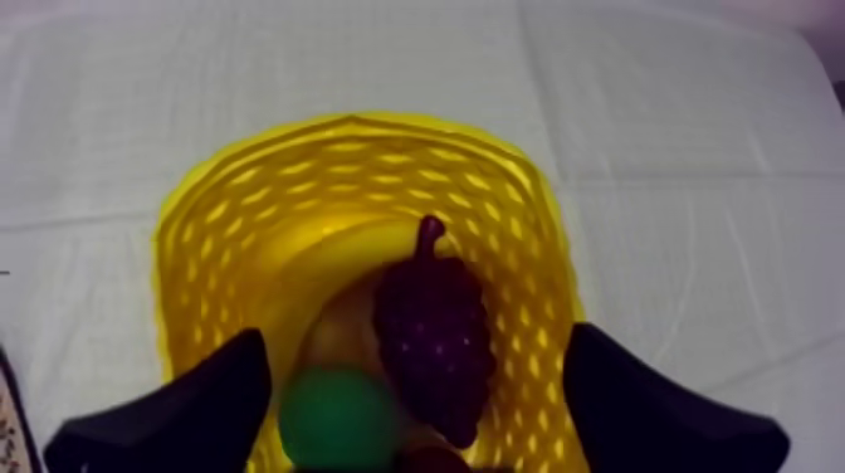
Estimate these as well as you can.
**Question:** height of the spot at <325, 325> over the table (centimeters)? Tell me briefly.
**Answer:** Relative to the table, the height of the spot at <325, 325> is 2.2 centimeters.

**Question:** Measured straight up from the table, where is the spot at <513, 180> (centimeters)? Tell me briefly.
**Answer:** The spot at <513, 180> is 8.6 centimeters above the table.

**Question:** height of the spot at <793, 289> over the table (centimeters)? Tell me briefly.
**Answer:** Relative to the table, the height of the spot at <793, 289> is 0.0 centimeters.

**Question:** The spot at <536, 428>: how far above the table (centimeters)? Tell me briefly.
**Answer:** Relative to the table, the height of the spot at <536, 428> is 5.4 centimeters.

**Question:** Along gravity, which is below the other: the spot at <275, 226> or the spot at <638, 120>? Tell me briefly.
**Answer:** The one that's lower is the spot at <638, 120>.

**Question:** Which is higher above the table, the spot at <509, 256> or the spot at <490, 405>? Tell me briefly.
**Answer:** The one that's higher is the spot at <509, 256>.

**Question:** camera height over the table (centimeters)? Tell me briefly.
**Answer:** The lens's height over the table is 29.5 centimeters.

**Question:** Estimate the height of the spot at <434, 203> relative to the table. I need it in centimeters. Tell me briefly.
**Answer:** Measured up from the table, the spot at <434, 203> is at 4.0 centimeters.

